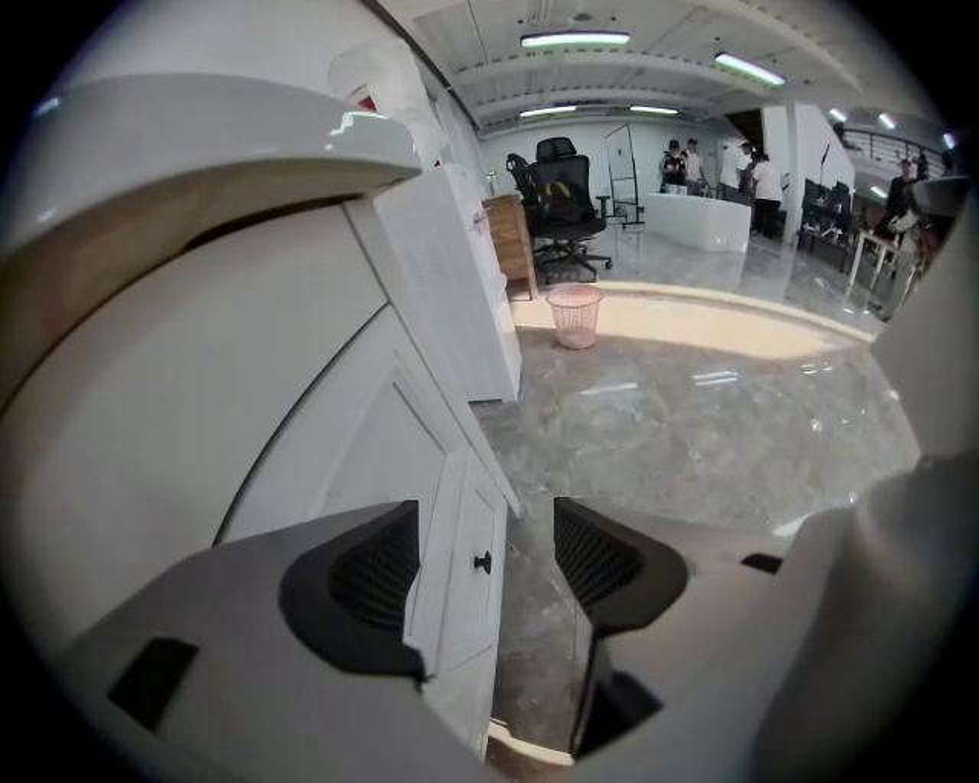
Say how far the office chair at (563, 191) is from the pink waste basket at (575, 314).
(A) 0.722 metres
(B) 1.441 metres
(B) 1.441 metres
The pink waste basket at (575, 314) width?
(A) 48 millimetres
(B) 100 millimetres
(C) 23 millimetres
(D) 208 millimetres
(D) 208 millimetres
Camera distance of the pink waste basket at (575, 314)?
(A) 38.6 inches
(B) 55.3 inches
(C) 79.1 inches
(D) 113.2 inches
(A) 38.6 inches
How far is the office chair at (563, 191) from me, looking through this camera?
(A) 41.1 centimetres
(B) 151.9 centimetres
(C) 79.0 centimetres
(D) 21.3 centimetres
(B) 151.9 centimetres
